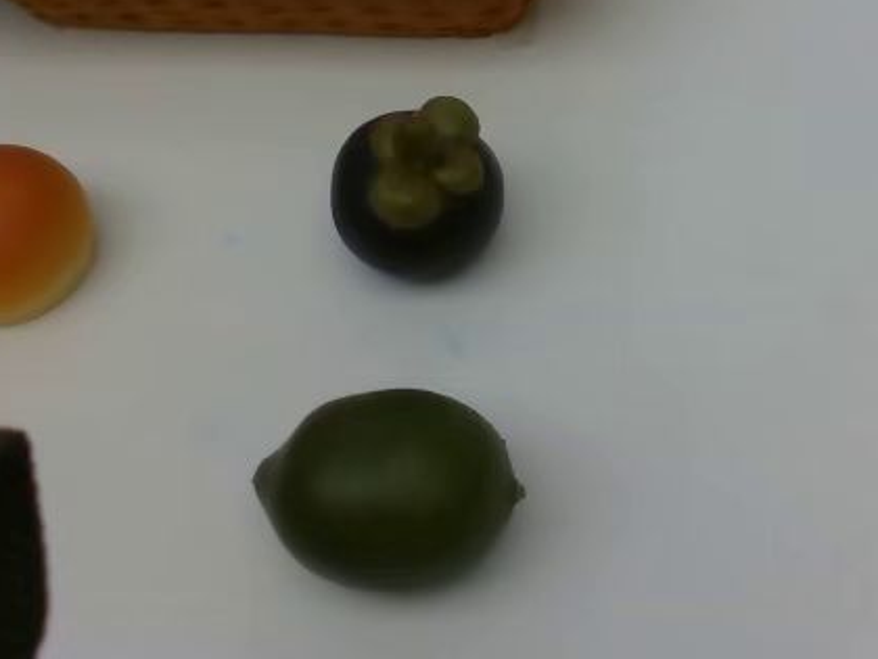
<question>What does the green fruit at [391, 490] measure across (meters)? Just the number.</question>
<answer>0.064</answer>
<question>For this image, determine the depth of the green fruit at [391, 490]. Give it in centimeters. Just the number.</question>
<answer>36.1</answer>
